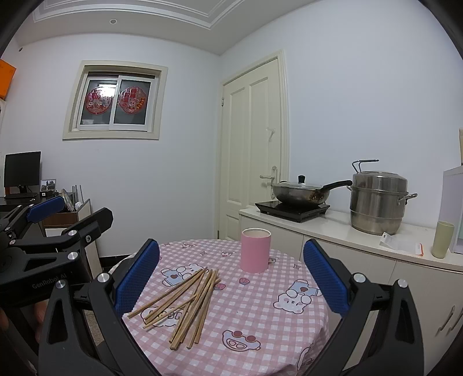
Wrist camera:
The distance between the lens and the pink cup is 436 mm.
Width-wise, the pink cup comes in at 76 mm.
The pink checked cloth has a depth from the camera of 252 mm.
